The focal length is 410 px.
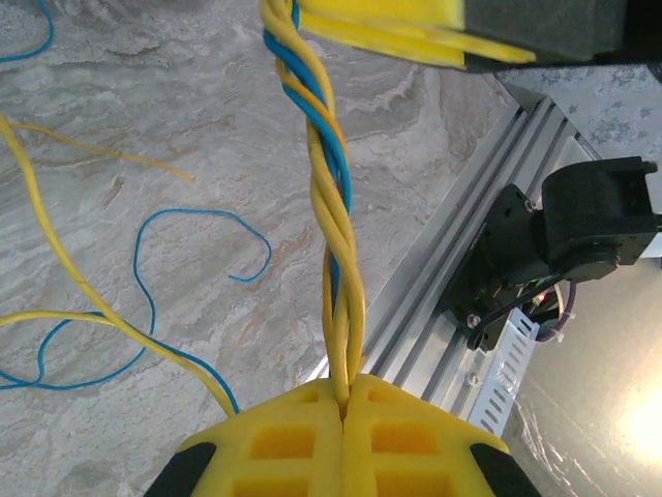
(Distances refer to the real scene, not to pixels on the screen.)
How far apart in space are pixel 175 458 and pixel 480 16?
0.099 metres

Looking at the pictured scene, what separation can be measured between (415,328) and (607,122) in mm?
456

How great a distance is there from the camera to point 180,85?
32.0cm

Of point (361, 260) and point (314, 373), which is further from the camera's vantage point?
point (361, 260)

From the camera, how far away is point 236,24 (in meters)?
0.365

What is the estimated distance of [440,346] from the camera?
0.364 meters

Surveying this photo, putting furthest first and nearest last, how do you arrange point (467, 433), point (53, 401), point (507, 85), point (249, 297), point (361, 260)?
point (507, 85)
point (361, 260)
point (249, 297)
point (53, 401)
point (467, 433)

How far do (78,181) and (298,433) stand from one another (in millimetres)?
264

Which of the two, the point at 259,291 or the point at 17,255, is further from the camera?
the point at 259,291

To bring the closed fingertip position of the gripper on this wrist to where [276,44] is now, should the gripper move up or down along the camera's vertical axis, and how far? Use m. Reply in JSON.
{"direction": "up", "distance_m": 0.075}

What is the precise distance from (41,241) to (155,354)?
0.097 metres

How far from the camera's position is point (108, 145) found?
28.0 cm

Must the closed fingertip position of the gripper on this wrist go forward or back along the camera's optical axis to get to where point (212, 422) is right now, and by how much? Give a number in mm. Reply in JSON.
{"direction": "forward", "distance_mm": 165}

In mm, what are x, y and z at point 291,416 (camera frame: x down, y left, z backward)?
(30, 8, -72)

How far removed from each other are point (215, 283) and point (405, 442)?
23.6cm

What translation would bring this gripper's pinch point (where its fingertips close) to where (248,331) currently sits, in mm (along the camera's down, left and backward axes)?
(23, 63, -194)

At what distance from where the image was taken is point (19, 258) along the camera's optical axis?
23.7cm

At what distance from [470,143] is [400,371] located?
280 millimetres

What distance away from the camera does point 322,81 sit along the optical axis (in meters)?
0.079

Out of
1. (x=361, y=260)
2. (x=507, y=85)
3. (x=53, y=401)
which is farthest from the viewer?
(x=507, y=85)

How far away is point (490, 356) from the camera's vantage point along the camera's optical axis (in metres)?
0.386

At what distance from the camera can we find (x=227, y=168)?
317mm

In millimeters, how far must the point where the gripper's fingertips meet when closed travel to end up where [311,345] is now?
217

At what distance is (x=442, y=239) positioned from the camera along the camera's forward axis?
1.334ft

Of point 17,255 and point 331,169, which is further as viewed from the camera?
point 17,255

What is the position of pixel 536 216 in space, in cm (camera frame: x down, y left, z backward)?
(-2.9, -18.0, -36.4)

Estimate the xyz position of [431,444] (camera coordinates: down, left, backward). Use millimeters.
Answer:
(32, -16, -67)
